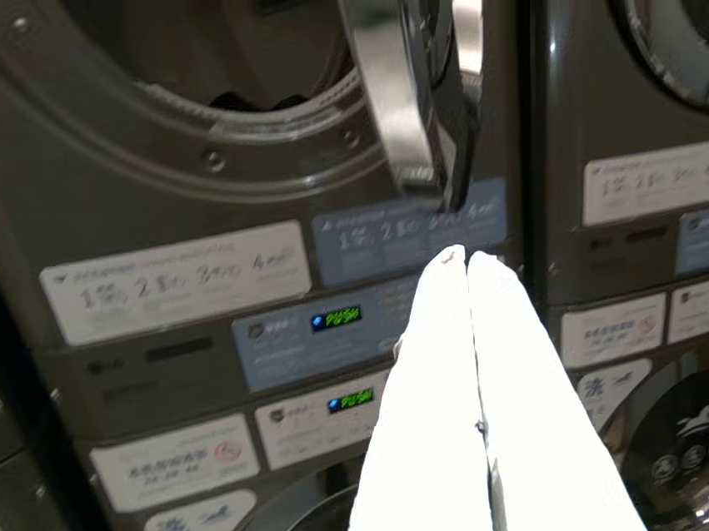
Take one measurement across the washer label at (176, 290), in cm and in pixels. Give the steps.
True size: about 9.3 cm
Endpoints: (168, 246), (183, 322)
Apparent size = sqrt((183 - 168)^2 + (322 - 246)^2) = 77 px
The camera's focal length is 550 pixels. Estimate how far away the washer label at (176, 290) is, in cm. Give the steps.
Distance from the camera = focal length * true size / apparent size = 550 * 9.3 / 77 = 66.4 cm
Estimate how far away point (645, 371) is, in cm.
99.3
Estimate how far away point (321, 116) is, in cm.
67.1
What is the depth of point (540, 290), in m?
0.90
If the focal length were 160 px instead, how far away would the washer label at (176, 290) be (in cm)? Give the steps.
Distance from the camera = focal length * true size / apparent size = 160 * 9.3 / 77 = 19.3 cm
